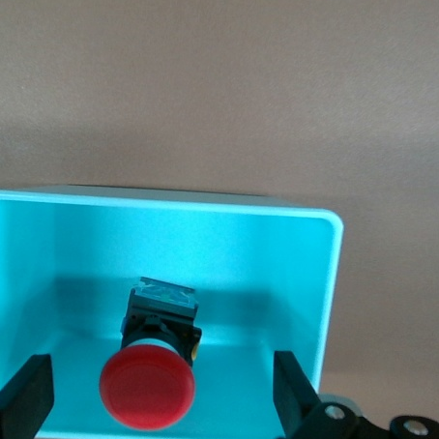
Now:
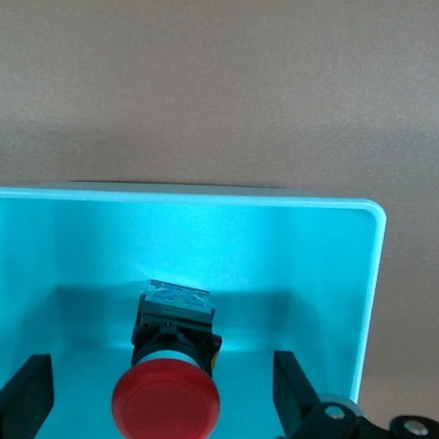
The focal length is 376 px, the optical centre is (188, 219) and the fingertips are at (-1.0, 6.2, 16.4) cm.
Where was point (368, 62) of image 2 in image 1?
[343, 83]
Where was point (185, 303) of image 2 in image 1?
[171, 298]
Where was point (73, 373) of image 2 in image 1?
[69, 360]
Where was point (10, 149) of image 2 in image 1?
[16, 154]
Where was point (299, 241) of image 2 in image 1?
[277, 246]
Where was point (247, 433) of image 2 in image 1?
[222, 417]
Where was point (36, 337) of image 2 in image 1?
[35, 326]
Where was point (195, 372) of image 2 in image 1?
[173, 358]
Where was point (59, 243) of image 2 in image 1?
[59, 240]
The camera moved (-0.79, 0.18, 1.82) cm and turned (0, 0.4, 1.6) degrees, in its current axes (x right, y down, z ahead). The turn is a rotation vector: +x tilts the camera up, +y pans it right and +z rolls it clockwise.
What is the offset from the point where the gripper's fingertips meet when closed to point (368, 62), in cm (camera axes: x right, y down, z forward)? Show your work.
In image 1: (343, 83)
Lens distortion: small
With the camera's turn undone = (343, 83) rotated by (0, -0.4, -1.6) degrees = (336, 79)
Parallax in x = 336 − 368 = -32 px
Pixels from centre = 336 − 188 = 148 px
Depth = (focal length × move right − pixels from centre × move ahead) ÷ parallax = (376 × (-0.79) − 148 × 1.82) ÷ (-32) = (-297.04 − 269.36) ÷ (-32) = -566.4 ÷ (-32) = 17.7 cm
Right of the camera ≈ 8.6 cm
Down from the camera ≈ -7.5 cm
From the fingertips = (right, down, depth) − fingertips = (8.6, -7.5, 17.7) − (-1.0, 6.2, 16.4) = (9.6, -13.7, 1.3) cm
Between the fingers? no
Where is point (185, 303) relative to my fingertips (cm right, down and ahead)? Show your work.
In image 1: (171, 298)
Lens distortion: small
With the camera's turn undone = (171, 298) rotated by (0, -0.4, -1.6) degrees = (171, 299)
Parallax in x = 171 − 185 = -14 px
Pixels from centre = 171 − 188 = -17 px
Depth = (focal length × move right − pixels from centre × move ahead) ÷ parallax = (376 × (-0.79) − (-17) × 1.82) ÷ (-14) = (-297.04 − (-30.94)) ÷ (-14) = -266.1 ÷ (-14) = 19.0 cm
Right of the camera = (x − centre x) × depth ÷ focal length = (185 − 188) × 19.0 ÷ 376 = -0.2 cm
Down from the camera = (y − centre y) × depth ÷ focal length = (303 − 219) × 19.0 ÷ 376 = 4.2 cm
From the fingertips = (right, down, depth) − fingertips = (-0.2, 4.2, 19.0) − (-1.0, 6.2, 16.4) = (0.8, -2.0, 2.6) cm
Between the fingers? no
